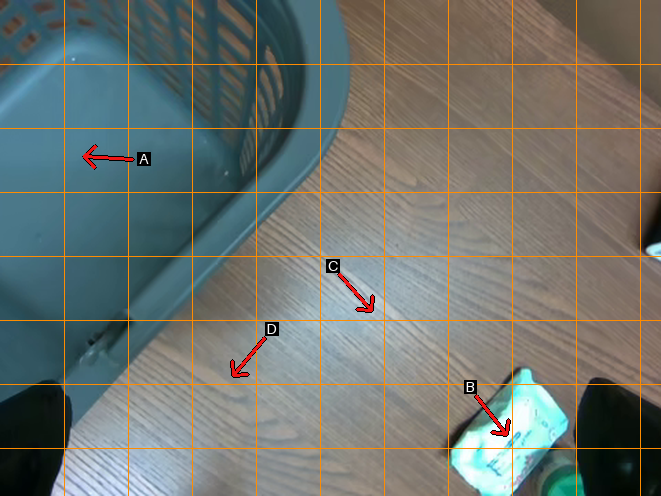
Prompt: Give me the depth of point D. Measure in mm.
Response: About 440 mm from the camera.

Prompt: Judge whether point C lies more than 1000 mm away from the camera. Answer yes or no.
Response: No

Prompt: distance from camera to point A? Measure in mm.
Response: Roughly 422 mm.

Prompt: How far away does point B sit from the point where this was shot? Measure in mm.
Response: About 455 mm.

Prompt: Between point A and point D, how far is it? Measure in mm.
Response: Close to 259 mm.

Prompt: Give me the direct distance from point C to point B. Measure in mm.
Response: It comes to 183 mm.

